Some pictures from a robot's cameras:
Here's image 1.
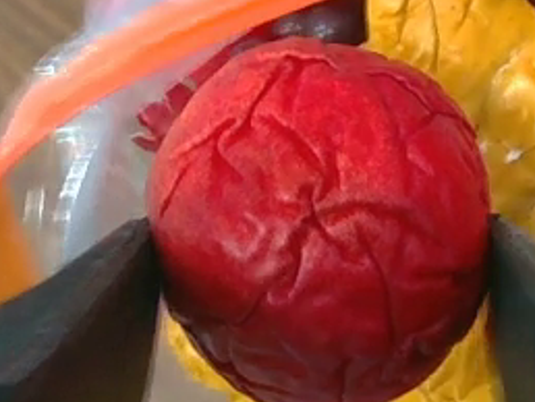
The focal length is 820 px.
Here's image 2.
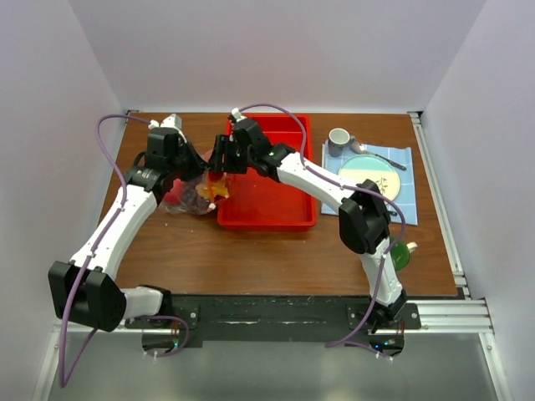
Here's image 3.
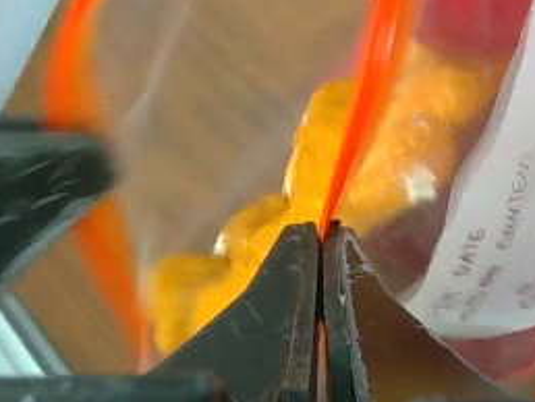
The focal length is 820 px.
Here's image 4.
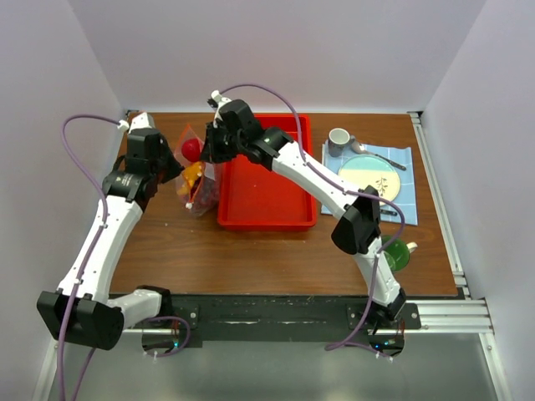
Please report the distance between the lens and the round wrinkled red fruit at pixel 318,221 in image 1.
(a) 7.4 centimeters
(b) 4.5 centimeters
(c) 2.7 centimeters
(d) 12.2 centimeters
(d) 12.2 centimeters

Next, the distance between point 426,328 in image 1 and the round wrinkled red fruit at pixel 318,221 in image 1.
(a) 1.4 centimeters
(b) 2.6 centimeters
(b) 2.6 centimeters

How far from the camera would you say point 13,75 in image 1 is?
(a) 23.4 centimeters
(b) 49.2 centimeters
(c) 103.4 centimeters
(b) 49.2 centimeters

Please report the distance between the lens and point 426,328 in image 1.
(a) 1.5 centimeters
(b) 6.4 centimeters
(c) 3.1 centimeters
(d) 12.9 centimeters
(d) 12.9 centimeters

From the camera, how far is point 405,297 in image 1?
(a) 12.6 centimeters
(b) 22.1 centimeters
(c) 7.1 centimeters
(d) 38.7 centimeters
(a) 12.6 centimeters

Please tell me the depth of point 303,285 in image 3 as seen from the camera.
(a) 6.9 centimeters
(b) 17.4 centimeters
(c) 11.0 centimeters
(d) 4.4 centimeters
(c) 11.0 centimeters

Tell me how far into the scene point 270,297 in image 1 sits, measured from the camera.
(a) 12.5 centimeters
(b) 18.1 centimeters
(a) 12.5 centimeters

